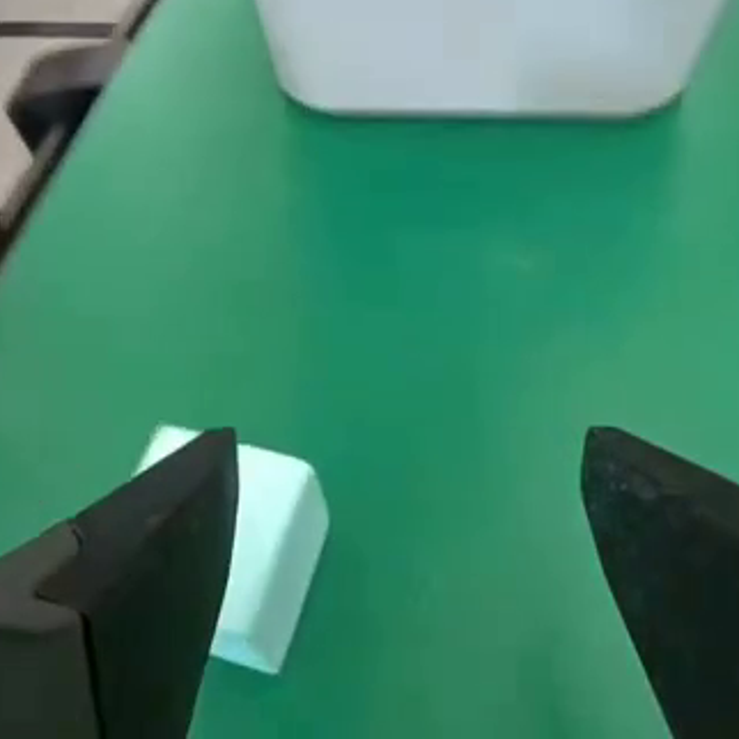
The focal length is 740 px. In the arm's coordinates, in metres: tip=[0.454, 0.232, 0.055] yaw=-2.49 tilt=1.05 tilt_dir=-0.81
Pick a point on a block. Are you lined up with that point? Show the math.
Block: pixel (267, 545)
Going straight down, the gripper lands at: (433, 578)
Offset right in the picture: about -0.028 m
Offset up in the picture: about -0.002 m
Picture right, in the arm's axes = (cos(yaw), sin(yaw)) = (cos(-2.49), sin(-2.49)) = (-0.795, -0.606)
Picture up, in the arm's axes = (-sin(yaw), cos(yaw)) = (0.606, -0.795)
Move = offset right * picture right + offset up * picture up = -0.028 * (-0.795, -0.606) + (-0.002) * (0.606, -0.795) = (0.021, 0.019) m
New position = tip + move = (0.454, 0.232) + (0.021, 0.019) = (0.475, 0.251) m
Length of the move = sqrt(0.021^2 + 0.019^2) = 0.028 m
Lined up (within 0.02 m)? 0.028 >= 0.02, so no
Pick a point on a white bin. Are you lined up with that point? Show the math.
White bin: pixel (471, 28)
Going straight down, the gripper lands at: (433, 578)
Offset right in the picture: about 0.022 m
Offset up in the picture: about 0.119 m
Picture right, in the arm's axes = (cos(yaw), sin(yaw)) = (cos(-2.49), sin(-2.49)) = (-0.795, -0.606)
Picture up, in the arm's axes = (-sin(yaw), cos(yaw)) = (0.606, -0.795)
Move = offset right * picture right + offset up * picture up = 0.022 * (-0.795, -0.606) + 0.119 * (0.606, -0.795) = (0.055, -0.108) m
New position = tip + move = (0.454, 0.232) + (0.055, -0.108) = (0.509, 0.124) m
Length of the move = sqrt(0.055^2 + (-0.108)^2) = 0.121 m
Lined up (within 0.02 m)? 0.121 >= 0.02, so no
